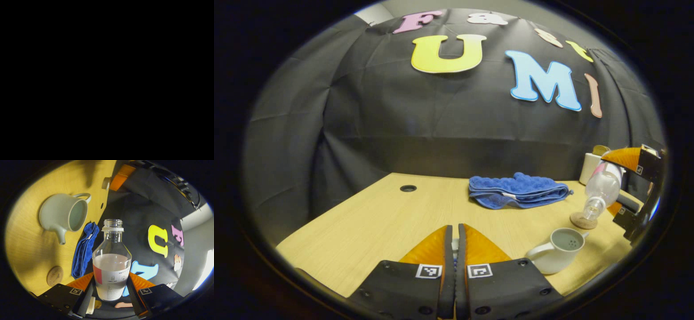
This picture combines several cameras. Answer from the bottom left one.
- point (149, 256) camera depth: 46.6 cm.
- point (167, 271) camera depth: 43.6 cm.
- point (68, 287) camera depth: 6.1 cm.
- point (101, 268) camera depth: 8.5 cm.
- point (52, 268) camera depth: 12.1 cm.
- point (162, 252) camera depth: 48.9 cm.
